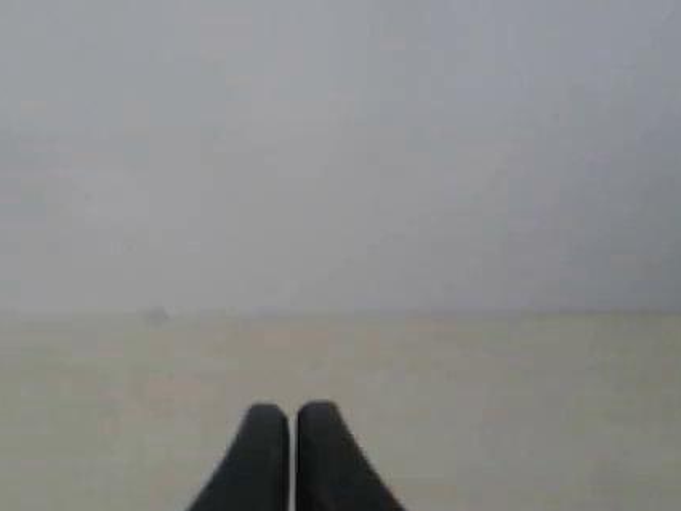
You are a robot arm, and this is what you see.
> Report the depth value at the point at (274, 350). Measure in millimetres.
681mm
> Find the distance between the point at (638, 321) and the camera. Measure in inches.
27.3in
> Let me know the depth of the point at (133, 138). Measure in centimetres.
65.1cm
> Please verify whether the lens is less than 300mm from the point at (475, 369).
no
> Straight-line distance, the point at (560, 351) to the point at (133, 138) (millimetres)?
390mm
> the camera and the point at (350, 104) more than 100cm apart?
no
